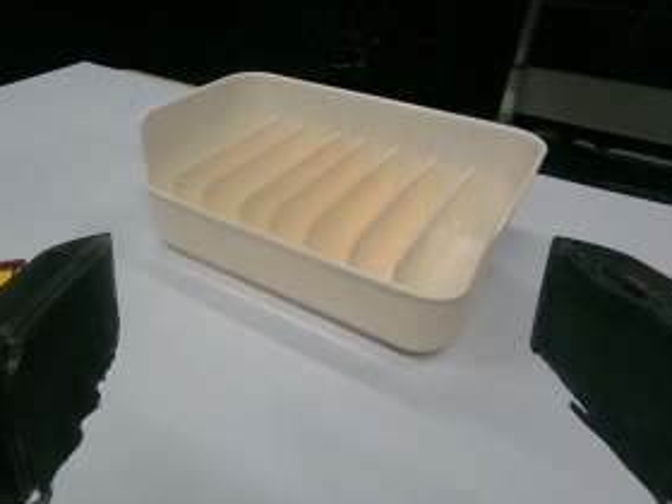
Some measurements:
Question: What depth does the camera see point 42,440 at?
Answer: The depth is 6.6 cm.

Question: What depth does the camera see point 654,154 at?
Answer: The depth is 203.4 cm.

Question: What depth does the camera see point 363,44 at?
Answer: The depth is 209.8 cm.

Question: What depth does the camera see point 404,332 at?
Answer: The depth is 29.0 cm.

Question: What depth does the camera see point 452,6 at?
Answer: The depth is 164.7 cm.

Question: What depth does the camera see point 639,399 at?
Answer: The depth is 8.0 cm.

